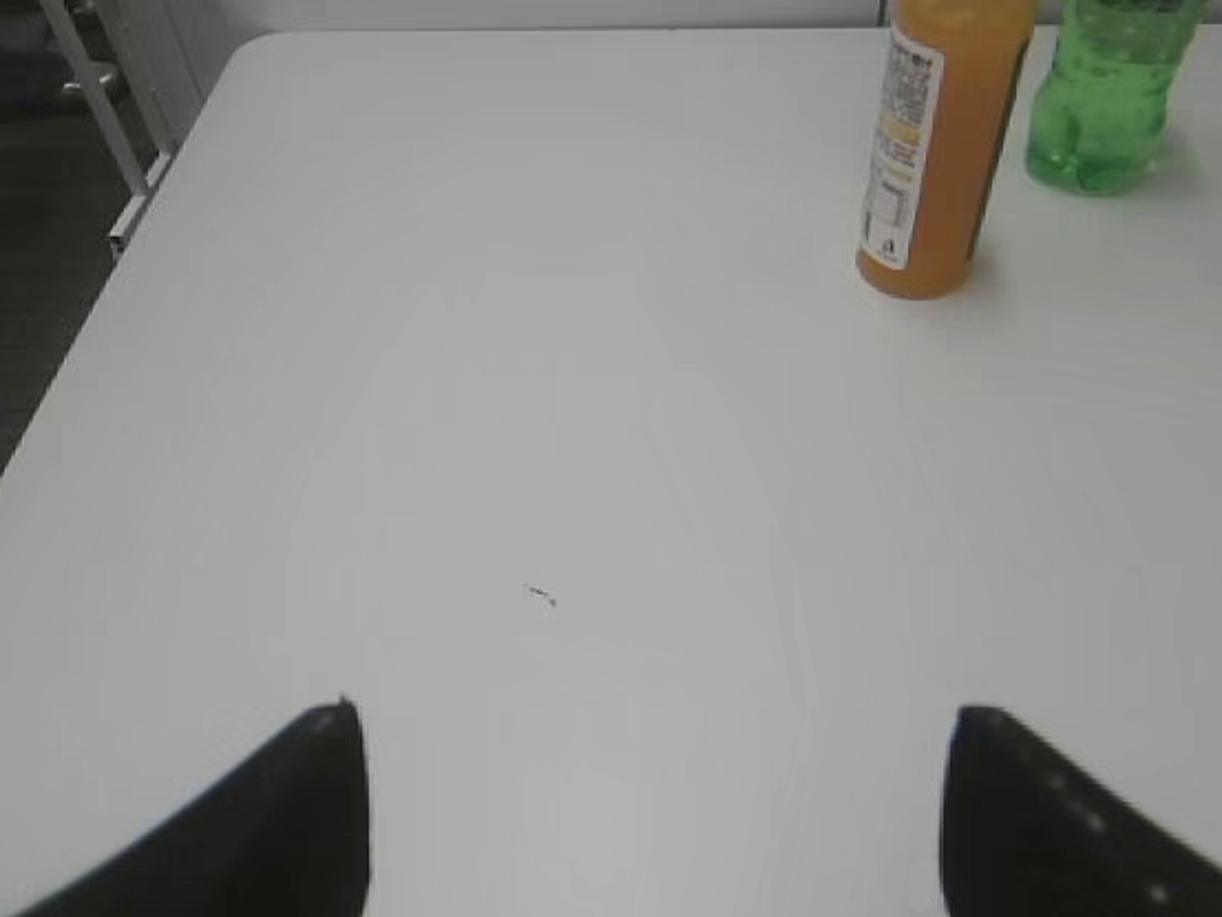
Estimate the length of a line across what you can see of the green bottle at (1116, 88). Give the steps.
Real size ≈ 4.9 cm
Edges: (1052, 69), (1166, 104)
Size in the image = √((1166 - 1052)² + (104 - 69)²) = 119 px
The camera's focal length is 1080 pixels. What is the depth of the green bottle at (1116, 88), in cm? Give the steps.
Depth = focal length × real size / size in the image = 1080 × 4.9 / 119 = 44.5 cm
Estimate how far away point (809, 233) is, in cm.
48.1
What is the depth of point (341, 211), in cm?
50.0
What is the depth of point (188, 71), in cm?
64.7
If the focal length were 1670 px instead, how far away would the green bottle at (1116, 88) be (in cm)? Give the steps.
Depth = focal length × real size / size in the image = 1670 × 4.9 / 119 = 68.8 cm
